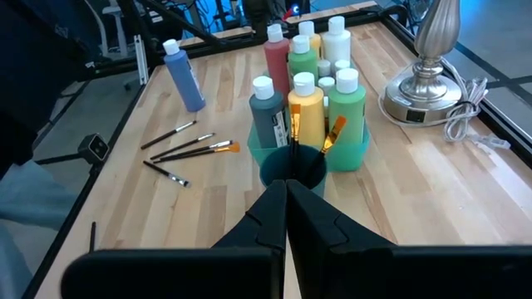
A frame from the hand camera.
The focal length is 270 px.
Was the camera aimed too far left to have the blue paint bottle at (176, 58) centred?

no

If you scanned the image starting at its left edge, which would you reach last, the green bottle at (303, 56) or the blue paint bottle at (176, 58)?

the green bottle

